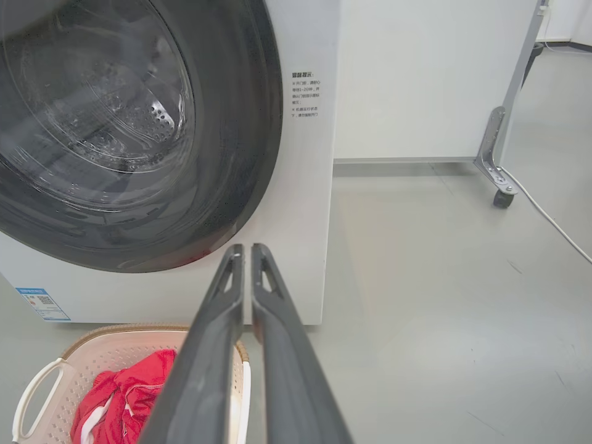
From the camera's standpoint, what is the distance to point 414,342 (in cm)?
60.8

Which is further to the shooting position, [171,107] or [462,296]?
[462,296]

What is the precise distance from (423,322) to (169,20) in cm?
66.8

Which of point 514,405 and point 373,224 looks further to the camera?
point 373,224

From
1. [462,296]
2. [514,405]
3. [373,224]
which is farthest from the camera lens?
[373,224]

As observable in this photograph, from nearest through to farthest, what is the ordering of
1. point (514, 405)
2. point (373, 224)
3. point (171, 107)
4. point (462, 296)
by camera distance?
point (171, 107) → point (514, 405) → point (462, 296) → point (373, 224)

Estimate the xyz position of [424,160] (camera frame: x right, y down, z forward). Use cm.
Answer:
(42.8, -20.5, 108.8)

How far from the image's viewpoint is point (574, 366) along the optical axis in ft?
1.820

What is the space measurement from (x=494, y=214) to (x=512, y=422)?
0.635m

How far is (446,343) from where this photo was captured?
23.81 inches

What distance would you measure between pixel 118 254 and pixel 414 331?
1.900ft

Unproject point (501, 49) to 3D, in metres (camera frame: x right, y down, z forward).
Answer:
(0.546, -0.462, 0.884)

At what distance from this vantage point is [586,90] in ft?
6.331

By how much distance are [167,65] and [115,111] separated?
0.365 ft

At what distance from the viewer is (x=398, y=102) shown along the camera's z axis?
3.189 feet

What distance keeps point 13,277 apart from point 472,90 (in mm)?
1245

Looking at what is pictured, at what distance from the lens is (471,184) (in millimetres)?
1120

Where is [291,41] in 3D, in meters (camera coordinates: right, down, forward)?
(-0.006, -0.189, 0.327)

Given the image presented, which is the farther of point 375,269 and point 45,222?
point 375,269

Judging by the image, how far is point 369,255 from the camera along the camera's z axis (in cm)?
83.0

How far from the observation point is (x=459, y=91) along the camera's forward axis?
95.2 centimetres

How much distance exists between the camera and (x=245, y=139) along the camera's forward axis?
0.360 metres

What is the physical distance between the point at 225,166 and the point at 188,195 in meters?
0.074
